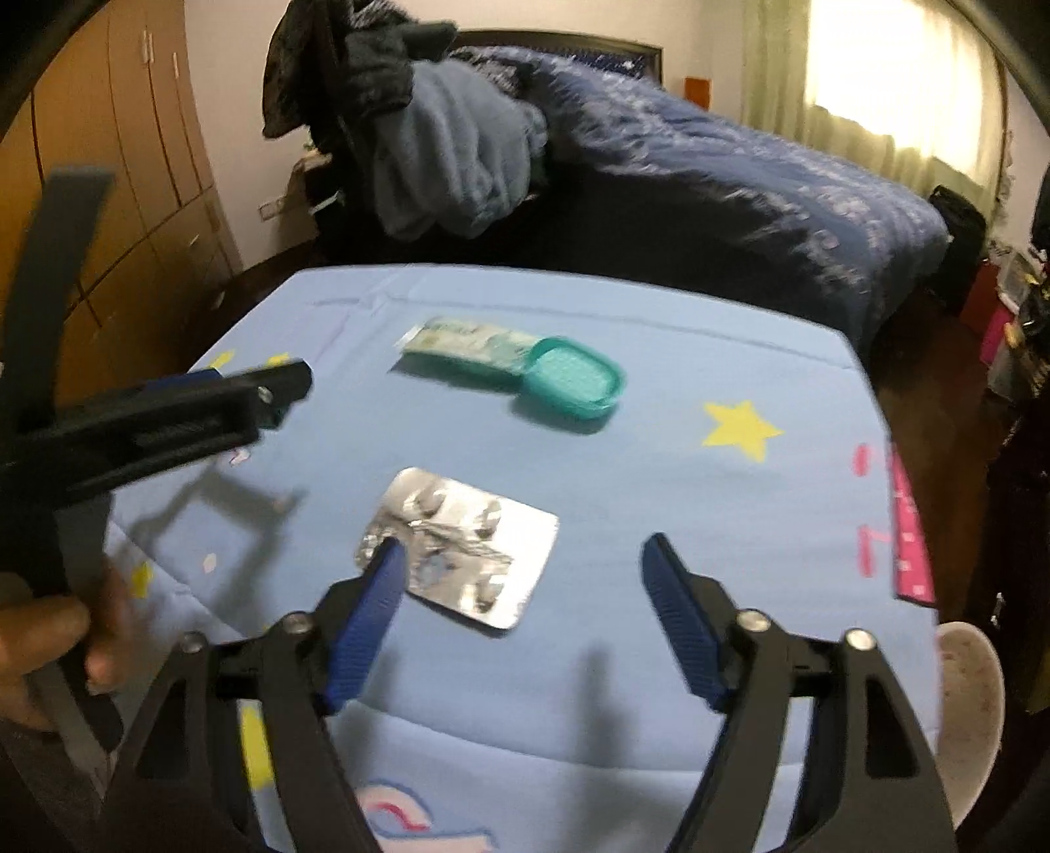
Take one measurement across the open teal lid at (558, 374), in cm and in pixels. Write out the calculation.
True size ≈ 5.5 cm
Endpoints: (525, 359), (617, 402)
Size in the image = √((617 - 525)² + (402 - 359)²) = 102 px
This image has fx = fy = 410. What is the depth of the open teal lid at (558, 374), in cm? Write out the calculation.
Distance = focal length · true size / size in the image = 410 · 5.5 / 102 = 22.1 cm
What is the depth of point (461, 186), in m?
0.54
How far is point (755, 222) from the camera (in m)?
0.42
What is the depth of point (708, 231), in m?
0.49
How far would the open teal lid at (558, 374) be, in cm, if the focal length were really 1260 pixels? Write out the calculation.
Distance = focal length · true size / size in the image = 1260 · 5.5 / 102 = 67.9 cm
